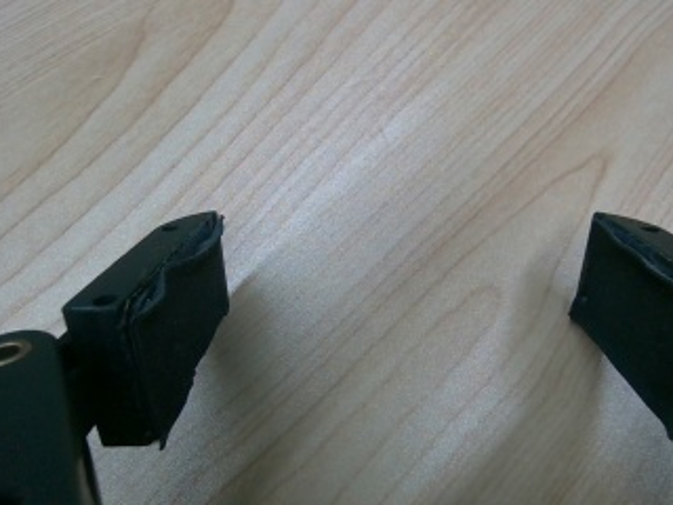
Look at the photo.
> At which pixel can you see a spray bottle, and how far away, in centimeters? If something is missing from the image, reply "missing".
missing
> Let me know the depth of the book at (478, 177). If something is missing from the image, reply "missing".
missing
